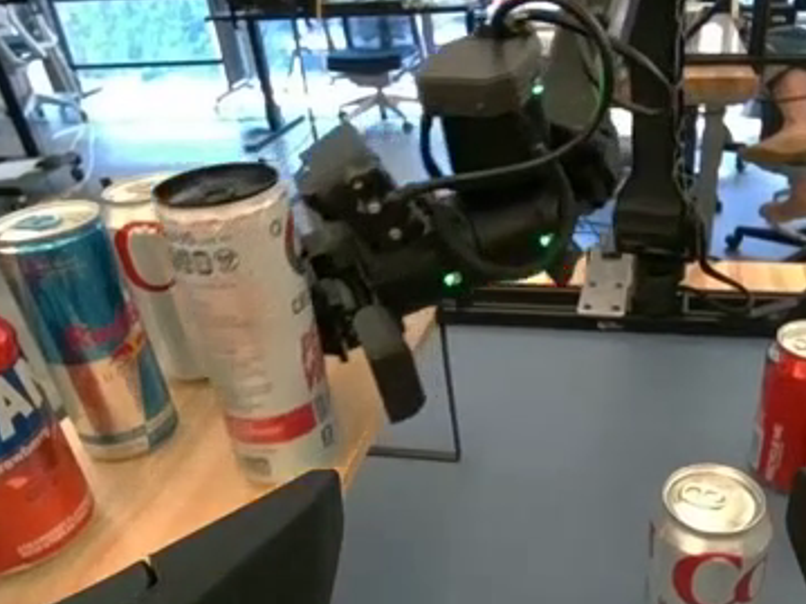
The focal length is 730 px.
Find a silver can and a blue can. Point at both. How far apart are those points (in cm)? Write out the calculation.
Silver can: pixel (708, 540), depth: about 38.3 cm
Blue can: pixel (50, 243), depth: about 34.2 cm
Difference across the image: about 35.6 cm
Depth difference = 38.3 - 34.2 = 4.1 cm
Distance = sqrt(difference across the image^2 + depth difference^2) = sqrt(35.6^2 + 4.1^2) = 35.8 cm
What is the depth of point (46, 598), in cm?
33.0
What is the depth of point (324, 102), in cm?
418.5
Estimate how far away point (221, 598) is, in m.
0.070
